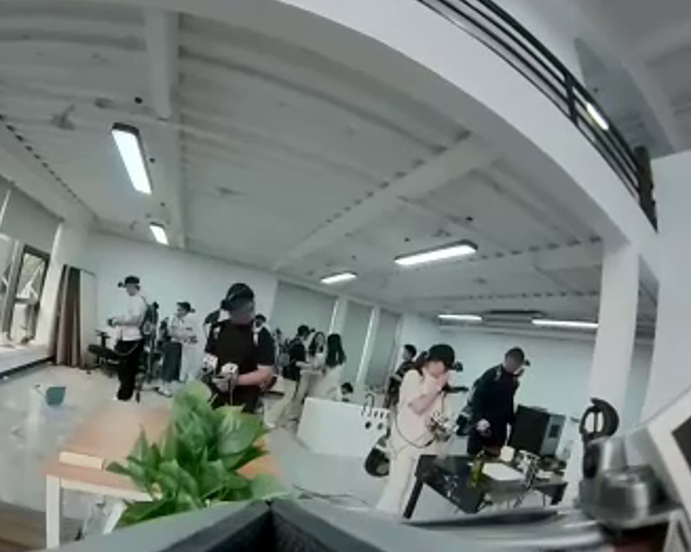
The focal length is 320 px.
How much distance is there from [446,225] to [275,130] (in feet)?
6.881

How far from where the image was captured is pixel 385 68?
147.4cm

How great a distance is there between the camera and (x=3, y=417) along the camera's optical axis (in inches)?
67.11

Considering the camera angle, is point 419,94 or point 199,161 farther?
point 199,161

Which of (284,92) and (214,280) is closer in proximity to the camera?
(284,92)

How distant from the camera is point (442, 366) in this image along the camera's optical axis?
2361 millimetres

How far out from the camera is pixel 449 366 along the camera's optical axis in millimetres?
2384

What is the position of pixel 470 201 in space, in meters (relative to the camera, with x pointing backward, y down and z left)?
(-3.129, -0.721, -1.190)

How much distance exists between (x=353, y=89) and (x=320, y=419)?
368.9 centimetres

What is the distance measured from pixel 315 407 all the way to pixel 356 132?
3.259 metres

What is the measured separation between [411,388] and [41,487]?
2743 mm

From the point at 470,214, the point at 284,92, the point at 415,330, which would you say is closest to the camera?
the point at 284,92

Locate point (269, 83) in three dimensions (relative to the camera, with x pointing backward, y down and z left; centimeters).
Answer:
(-195.3, -125.8, 43.1)

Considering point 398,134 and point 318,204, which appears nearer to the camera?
point 398,134

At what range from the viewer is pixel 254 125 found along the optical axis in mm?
2398

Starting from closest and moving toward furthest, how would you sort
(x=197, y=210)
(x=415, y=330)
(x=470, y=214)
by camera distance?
(x=470, y=214) < (x=197, y=210) < (x=415, y=330)

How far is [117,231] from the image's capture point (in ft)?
15.147

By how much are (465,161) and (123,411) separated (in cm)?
276.4

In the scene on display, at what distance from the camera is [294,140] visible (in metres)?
2.551

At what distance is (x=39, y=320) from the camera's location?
11.932ft

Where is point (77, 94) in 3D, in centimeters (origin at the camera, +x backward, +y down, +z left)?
(-186.7, -156.5, 194.1)

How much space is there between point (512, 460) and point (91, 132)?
4545mm

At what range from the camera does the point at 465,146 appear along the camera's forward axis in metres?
2.204
